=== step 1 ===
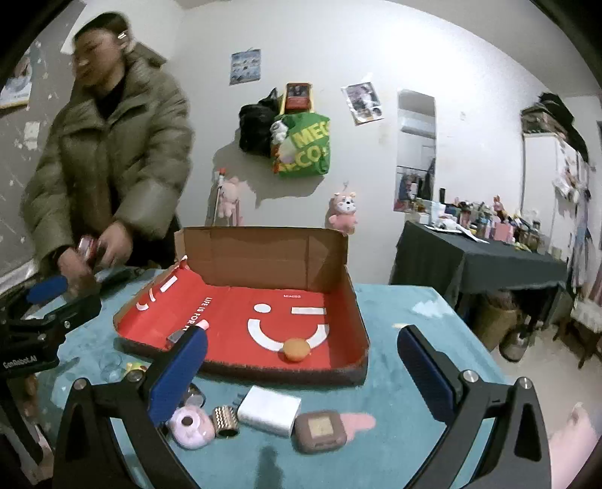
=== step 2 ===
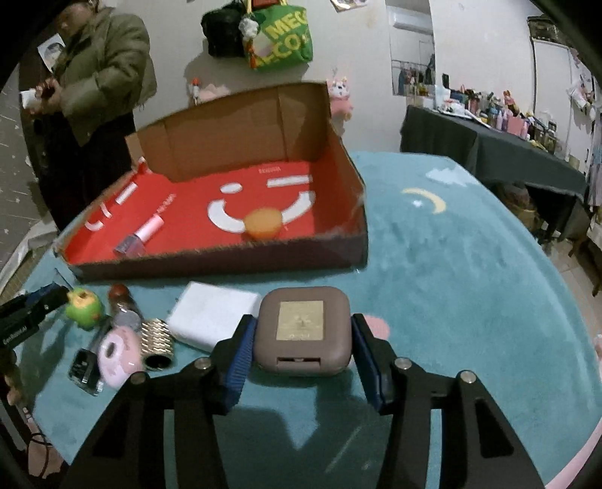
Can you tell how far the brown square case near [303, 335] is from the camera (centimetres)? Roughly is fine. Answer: 10 cm.
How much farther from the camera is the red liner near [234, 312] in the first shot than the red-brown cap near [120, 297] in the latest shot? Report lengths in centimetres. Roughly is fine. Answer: 25 cm.
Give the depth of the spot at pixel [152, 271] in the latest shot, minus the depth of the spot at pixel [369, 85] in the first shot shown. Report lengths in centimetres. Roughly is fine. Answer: -94 cm.
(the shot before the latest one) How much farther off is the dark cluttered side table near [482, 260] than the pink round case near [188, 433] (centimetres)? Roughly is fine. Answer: 63 cm.
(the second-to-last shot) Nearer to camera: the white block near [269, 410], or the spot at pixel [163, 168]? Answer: The white block near [269, 410].
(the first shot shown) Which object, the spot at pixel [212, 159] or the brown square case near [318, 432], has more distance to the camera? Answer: The spot at pixel [212, 159].
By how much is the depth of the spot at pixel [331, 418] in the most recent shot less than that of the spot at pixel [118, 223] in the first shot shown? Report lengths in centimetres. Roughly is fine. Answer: 28 cm.
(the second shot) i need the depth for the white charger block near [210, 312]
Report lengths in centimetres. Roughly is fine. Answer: 14 cm.
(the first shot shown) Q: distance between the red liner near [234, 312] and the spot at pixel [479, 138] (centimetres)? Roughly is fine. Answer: 195 cm.
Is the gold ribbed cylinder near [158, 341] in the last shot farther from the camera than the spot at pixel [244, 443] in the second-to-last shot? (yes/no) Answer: No.
